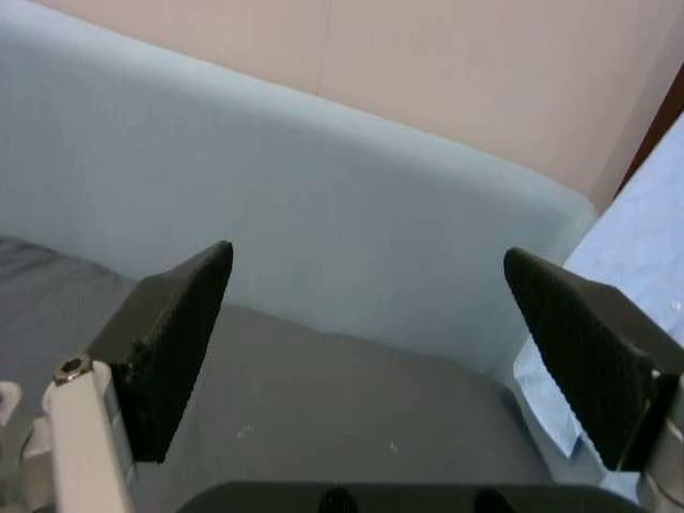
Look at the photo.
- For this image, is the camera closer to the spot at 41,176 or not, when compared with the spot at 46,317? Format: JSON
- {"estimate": false}
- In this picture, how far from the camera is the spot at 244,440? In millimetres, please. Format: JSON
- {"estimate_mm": 545}
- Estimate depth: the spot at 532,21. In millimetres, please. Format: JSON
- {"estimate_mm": 704}
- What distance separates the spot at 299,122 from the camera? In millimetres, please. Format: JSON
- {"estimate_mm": 688}
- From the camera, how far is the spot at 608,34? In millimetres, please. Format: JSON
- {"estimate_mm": 708}
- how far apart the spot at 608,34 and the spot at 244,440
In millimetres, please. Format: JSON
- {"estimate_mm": 919}
